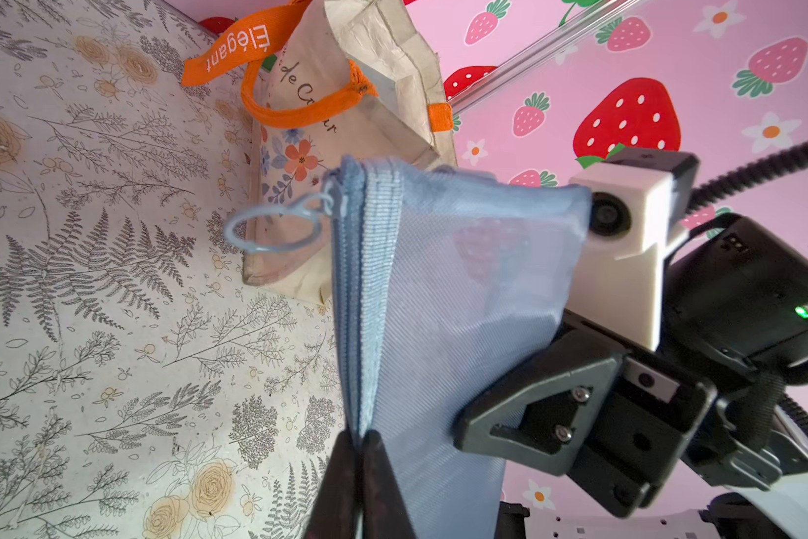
**From the fingertips, how far forward (along the gripper axis) is the bag located at <352, 97>? Measure in cm. Format: JSON**
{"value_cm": 23.6}

**How far to the side of the end effector does the bag located at <352, 97> lie? Measure in cm. Format: JSON Use signs: + is right.**
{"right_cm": -0.9}

